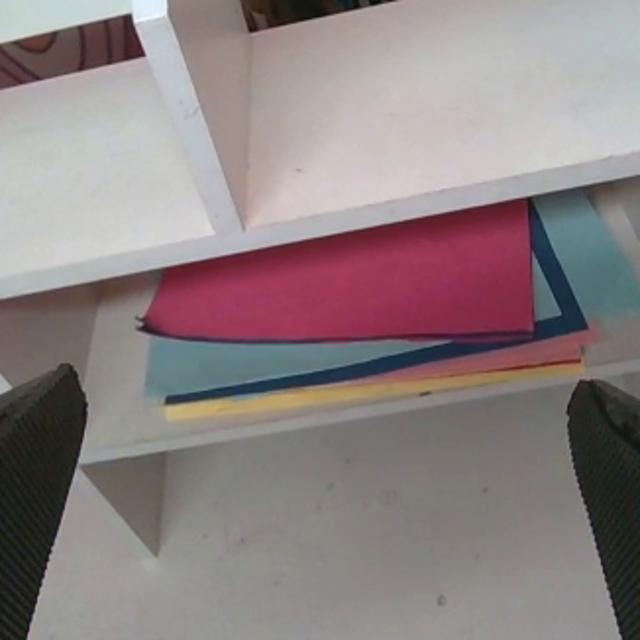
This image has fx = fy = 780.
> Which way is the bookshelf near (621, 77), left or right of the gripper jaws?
right
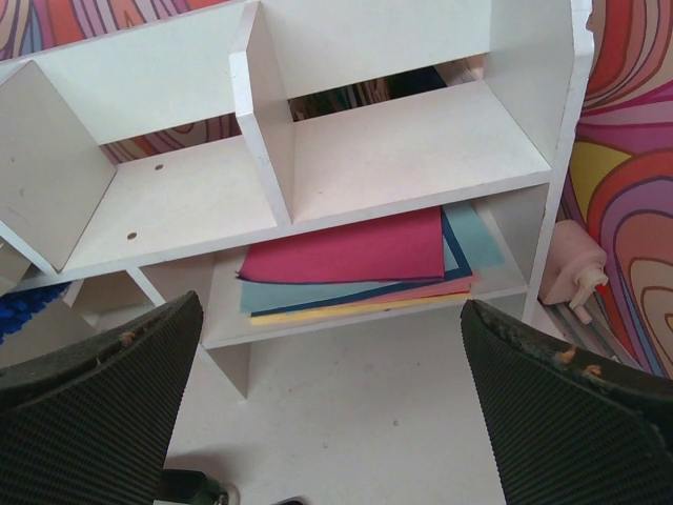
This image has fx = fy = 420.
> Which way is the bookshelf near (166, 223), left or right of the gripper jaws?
left
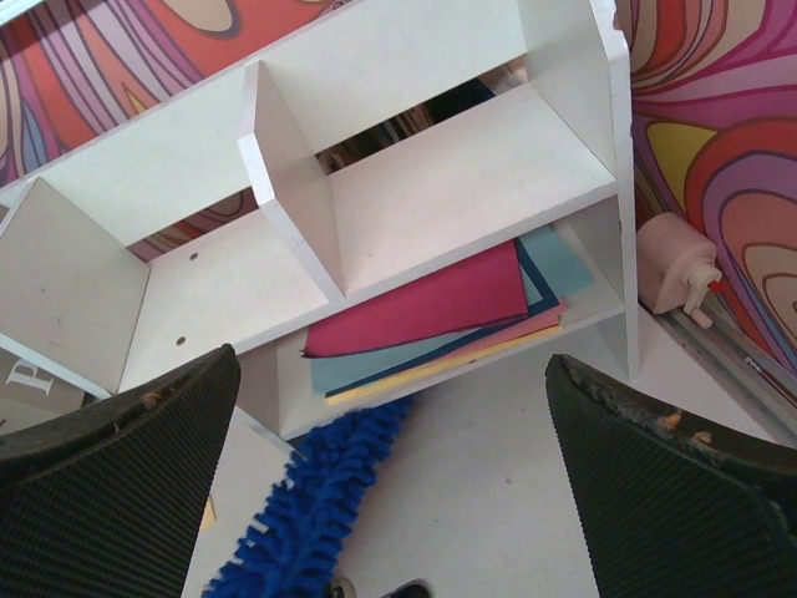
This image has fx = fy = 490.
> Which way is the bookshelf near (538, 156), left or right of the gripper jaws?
right
